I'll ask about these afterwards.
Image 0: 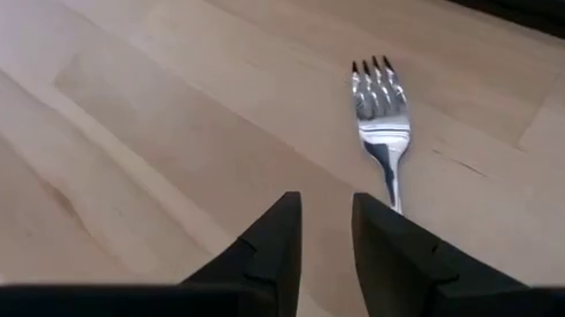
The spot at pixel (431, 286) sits 2.4 inches from the camera.
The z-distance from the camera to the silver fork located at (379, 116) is 6.6 inches.
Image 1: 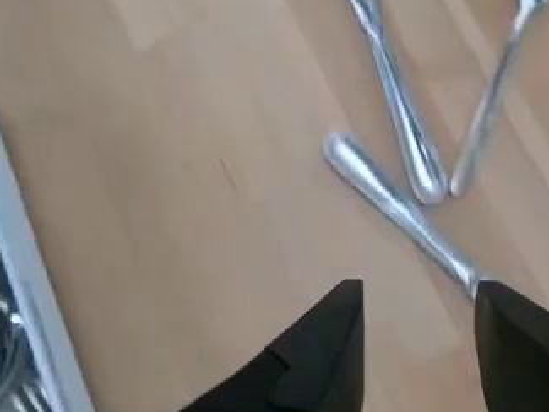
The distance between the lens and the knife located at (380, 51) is 12.5 inches.
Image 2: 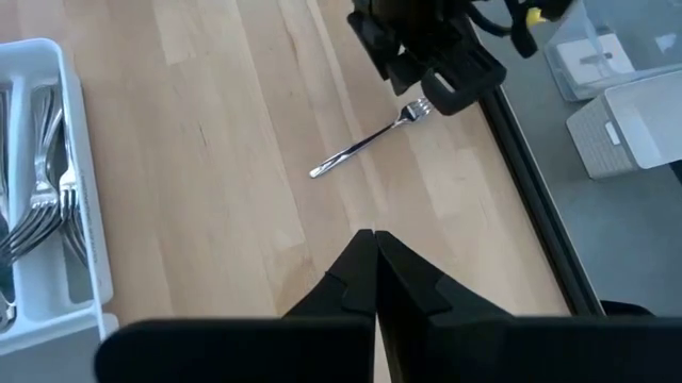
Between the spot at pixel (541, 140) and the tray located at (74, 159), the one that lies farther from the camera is the spot at pixel (541, 140).
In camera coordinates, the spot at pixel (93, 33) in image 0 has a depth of 9.8 inches.
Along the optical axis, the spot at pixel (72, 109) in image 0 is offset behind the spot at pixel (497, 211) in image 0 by 3.6 inches.
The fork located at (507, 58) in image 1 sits 11.8 inches from the camera.
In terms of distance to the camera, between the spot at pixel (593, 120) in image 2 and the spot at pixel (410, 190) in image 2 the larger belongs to the spot at pixel (593, 120) in image 2.
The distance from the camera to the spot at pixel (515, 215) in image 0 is 5.5 inches.
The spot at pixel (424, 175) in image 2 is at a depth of 15.2 inches.
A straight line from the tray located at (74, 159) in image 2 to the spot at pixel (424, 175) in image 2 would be 13.4 inches long.
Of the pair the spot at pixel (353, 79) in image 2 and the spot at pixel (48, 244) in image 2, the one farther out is the spot at pixel (353, 79) in image 2.
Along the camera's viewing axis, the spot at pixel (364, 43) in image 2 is 12.2 inches out.
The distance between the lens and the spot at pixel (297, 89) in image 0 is 7.3 inches.
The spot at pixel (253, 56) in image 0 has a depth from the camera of 7.9 inches.
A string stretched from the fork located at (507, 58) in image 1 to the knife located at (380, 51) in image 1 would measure 2.9 inches.
